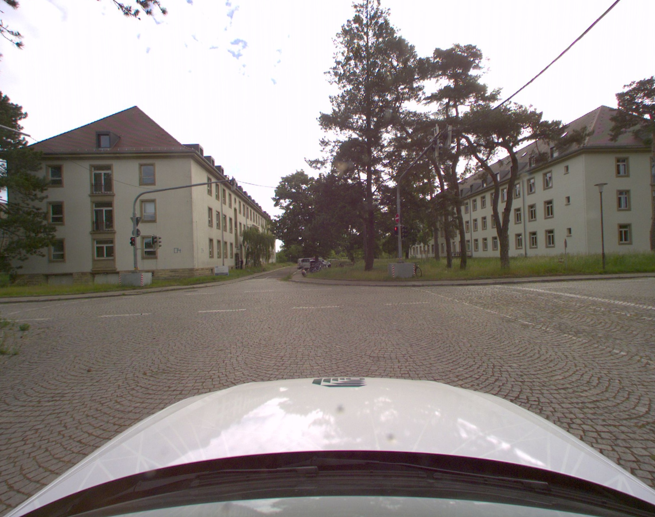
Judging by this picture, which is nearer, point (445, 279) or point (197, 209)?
point (445, 279)

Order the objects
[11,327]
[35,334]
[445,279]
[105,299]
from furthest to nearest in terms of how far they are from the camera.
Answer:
[445,279] → [105,299] → [11,327] → [35,334]

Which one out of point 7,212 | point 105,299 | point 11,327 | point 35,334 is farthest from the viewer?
point 7,212

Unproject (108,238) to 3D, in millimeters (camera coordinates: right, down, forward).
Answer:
(-20617, -1846, 30709)

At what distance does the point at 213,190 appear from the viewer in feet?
124

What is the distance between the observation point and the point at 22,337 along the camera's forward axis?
24.2 ft

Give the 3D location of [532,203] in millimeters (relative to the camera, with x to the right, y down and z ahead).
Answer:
(26628, -6999, 40937)

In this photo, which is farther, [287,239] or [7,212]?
[287,239]

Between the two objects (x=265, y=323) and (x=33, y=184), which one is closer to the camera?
(x=265, y=323)

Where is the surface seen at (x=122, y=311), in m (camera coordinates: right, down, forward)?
(-6.79, 1.75, 10.82)

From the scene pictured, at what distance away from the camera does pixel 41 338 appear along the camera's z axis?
289 inches

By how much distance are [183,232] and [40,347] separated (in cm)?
2621

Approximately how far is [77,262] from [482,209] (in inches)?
2170

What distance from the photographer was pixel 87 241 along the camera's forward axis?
30640 millimetres

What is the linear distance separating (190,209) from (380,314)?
27373mm

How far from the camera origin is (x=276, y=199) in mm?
39964

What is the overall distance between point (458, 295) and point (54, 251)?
36496 mm

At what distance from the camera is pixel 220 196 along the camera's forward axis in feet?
133

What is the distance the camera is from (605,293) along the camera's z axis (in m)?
11.1

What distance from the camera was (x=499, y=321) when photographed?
23.7ft

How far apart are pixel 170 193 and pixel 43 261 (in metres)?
13.1

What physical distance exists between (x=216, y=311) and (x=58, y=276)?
1194 inches

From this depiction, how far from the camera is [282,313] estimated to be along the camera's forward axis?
30.1 feet
